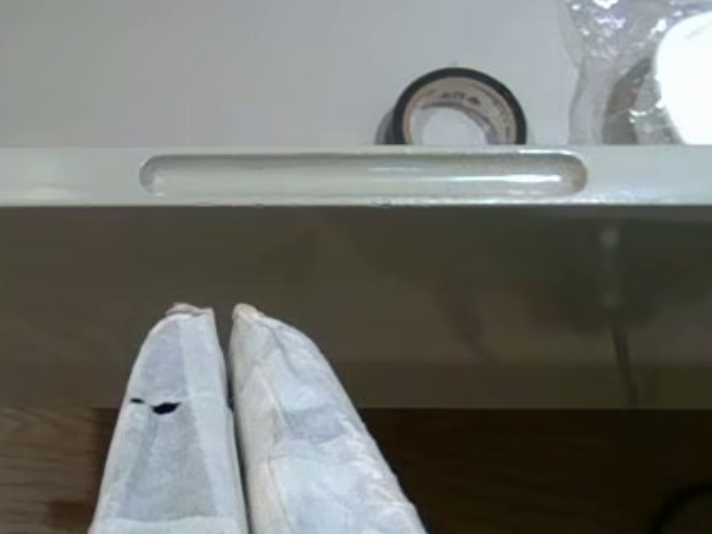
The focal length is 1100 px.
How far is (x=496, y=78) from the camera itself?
58.5 centimetres

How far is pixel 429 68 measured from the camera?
1.909ft

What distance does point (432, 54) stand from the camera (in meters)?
0.585

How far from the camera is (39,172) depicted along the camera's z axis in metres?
0.304

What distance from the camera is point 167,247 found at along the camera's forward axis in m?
0.330

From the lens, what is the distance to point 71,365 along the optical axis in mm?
425

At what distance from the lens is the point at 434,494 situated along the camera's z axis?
2.949 ft

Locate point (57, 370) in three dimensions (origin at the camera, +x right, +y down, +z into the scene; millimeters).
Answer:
(-121, 42, 433)

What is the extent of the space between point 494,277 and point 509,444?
1.908 feet

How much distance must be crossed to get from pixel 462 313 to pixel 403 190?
0.295ft

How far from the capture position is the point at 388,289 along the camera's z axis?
37.4cm

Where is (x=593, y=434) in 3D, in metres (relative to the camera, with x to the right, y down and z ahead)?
(0.187, 0.138, 0.934)

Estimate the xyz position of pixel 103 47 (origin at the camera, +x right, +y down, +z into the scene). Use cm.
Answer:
(-12.8, -11.1, 55.8)

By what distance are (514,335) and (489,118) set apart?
170mm

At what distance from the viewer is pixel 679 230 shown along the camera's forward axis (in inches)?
13.70
